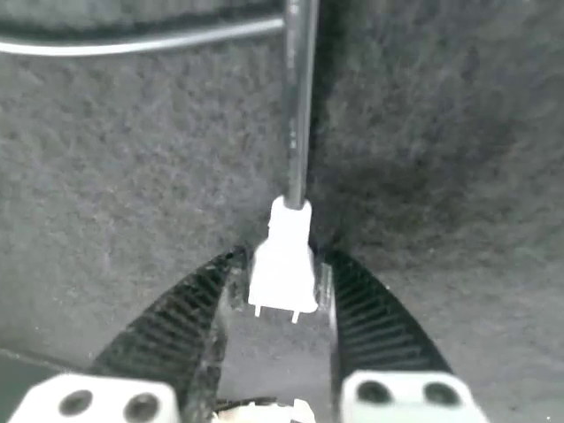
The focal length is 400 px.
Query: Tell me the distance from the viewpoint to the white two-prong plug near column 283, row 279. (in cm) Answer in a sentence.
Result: The white two-prong plug near column 283, row 279 appears at a camera distance of 11.1 centimetres.
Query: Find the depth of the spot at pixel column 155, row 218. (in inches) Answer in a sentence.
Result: Seen from the camera, the spot at pixel column 155, row 218 lies at a depth of 4.4 inches.
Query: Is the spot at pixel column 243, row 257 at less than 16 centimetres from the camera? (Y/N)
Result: Y
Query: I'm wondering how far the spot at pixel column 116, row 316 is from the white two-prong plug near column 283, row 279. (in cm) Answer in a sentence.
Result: The distance from the white two-prong plug near column 283, row 279 to the spot at pixel column 116, row 316 is 9.2 centimetres.
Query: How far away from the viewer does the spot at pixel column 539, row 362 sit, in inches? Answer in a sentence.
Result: The range from the camera to the spot at pixel column 539, row 362 is 5.9 inches.
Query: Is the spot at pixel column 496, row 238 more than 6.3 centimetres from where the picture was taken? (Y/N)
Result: Y
